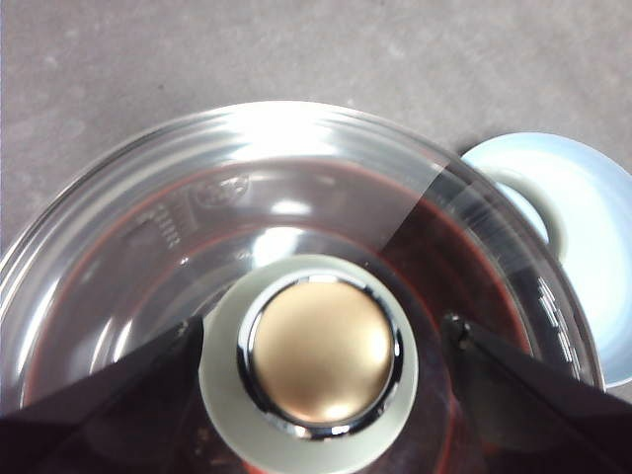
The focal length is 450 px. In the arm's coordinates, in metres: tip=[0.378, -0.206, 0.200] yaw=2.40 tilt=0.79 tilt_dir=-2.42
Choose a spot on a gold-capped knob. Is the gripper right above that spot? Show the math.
Gold-capped knob: pixel (323, 336)
Spot straight below the gripper: (323, 328)
Offset right in the image ≈ -0.001 m
Offset up in the image ≈ -0.004 m
Image right, in the arm's axes = (cos(yaw), sin(yaw)) = (cos(2.40), sin(2.40)) = (-0.737, 0.675)
Image up, in the arm's axes = (-sin(yaw), cos(yaw)) = (-0.675, -0.737)
Move = offset right × image right + offset up × image up = -0.001 × (-0.737, 0.675) + (-0.004) × (-0.675, -0.737) = (0.003, 0.002) m
New position = tip + move = (0.378, -0.206) + (0.003, 0.002) = (0.381, -0.204) m
Length of the move = √(0.003² + 0.002²) = 0.004 m
Lined up (within 0.02 m)? 0.004 < 0.02, so yes
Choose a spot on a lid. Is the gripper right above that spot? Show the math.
Lid: pixel (238, 214)
Spot straight below the gripper: (323, 328)
Offset right in the image ≈ -0.035 m
Offset up in the image ≈ 0.075 m
Image right, in the arm's axes = (cos(yaw), sin(yaw)) = (cos(2.40), sin(2.40)) = (-0.737, 0.675)
Image up, in the arm's axes = (-sin(yaw), cos(yaw)) = (-0.675, -0.737)
Move = offset right × image right + offset up × image up = -0.035 × (-0.737, 0.675) + 0.075 × (-0.675, -0.737) = (-0.025, -0.079) m
New position = tip + move = (0.378, -0.206) + (-0.025, -0.079) = (0.353, -0.285) m
Length of the move = √((-0.025)² + (-0.079)²) = 0.083 m
Lined up (within 0.02 m)? 0.083 ≥ 0.02, so no
